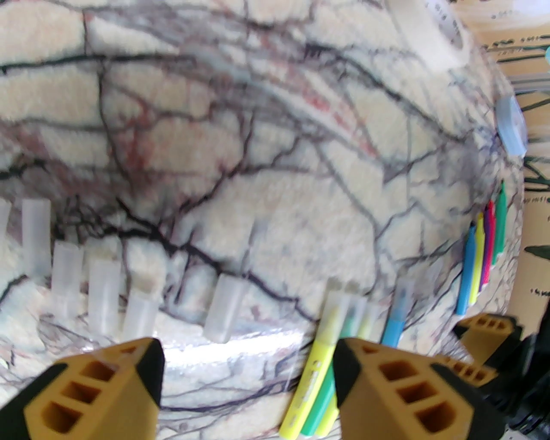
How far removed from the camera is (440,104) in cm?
22.2

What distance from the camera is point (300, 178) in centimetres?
16.2

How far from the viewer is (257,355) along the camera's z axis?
0.528 ft

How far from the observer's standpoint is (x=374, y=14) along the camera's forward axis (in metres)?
0.183

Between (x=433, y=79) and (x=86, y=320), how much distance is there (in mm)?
344

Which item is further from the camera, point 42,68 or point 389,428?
point 42,68

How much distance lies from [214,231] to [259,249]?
27mm

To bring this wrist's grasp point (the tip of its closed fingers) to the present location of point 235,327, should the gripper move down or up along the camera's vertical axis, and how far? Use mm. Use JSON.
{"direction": "down", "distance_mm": 20}

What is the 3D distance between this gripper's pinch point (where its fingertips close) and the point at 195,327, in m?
0.060

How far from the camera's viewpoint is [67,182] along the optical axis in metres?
0.115

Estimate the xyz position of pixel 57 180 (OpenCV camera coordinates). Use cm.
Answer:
(-9.1, -1.5, 11.3)

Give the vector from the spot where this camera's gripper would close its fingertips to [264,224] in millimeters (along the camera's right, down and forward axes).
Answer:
(13, -39, 64)

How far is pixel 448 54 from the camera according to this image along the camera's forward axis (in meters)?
0.179

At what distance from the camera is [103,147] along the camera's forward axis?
12.1 cm

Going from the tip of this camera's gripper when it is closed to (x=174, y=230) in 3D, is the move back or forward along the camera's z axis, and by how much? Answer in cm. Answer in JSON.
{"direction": "forward", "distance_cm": 4.6}

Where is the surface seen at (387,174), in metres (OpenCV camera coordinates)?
(0.100, -0.027, 0.191)

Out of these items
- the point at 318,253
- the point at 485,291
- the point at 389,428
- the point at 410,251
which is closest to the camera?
the point at 389,428

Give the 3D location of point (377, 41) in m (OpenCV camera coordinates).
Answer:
(0.105, -0.139, 0.184)

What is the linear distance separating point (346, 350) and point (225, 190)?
0.097 m

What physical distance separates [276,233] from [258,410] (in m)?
0.130

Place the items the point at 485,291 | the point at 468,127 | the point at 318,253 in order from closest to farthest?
the point at 318,253 → the point at 468,127 → the point at 485,291

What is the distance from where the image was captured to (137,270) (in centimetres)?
13.1

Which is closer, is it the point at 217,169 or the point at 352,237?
the point at 217,169

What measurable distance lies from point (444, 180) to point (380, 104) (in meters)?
0.112

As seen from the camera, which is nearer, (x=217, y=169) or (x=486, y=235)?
(x=217, y=169)

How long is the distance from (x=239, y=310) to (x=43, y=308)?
10.7 cm

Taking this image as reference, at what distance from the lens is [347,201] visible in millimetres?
177
